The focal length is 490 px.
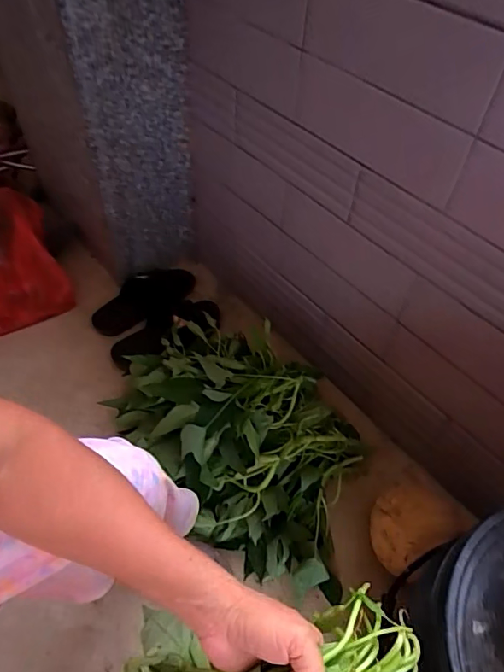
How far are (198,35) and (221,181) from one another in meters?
0.27

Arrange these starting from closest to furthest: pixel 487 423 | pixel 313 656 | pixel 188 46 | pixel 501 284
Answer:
pixel 313 656, pixel 501 284, pixel 487 423, pixel 188 46

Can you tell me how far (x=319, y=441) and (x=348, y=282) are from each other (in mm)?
295

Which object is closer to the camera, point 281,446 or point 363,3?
point 363,3

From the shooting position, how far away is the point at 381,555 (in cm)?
72.8

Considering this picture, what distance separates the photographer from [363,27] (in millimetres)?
714

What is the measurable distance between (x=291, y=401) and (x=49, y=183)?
2.876 ft

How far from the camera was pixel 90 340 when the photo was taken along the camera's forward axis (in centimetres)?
108.8

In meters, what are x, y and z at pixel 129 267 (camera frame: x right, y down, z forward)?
(-0.302, -0.165, 1.207)

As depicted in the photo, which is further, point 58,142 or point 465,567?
point 58,142

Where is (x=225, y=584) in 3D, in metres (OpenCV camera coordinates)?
(-0.020, 0.187, 0.351)

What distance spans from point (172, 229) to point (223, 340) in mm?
399

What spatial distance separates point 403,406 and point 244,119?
60.7 cm

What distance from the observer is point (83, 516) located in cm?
33.7

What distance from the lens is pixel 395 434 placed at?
966 millimetres

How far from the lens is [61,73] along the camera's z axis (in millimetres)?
856

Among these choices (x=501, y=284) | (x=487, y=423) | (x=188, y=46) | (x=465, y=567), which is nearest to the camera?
(x=465, y=567)

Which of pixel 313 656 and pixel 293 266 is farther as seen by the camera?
pixel 293 266

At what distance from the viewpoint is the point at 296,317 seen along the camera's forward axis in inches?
42.47

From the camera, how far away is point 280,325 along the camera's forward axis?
44.55 inches

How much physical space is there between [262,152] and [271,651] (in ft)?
2.66

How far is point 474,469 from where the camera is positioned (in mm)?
806

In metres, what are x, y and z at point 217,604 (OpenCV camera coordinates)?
(-0.025, 0.199, 0.343)
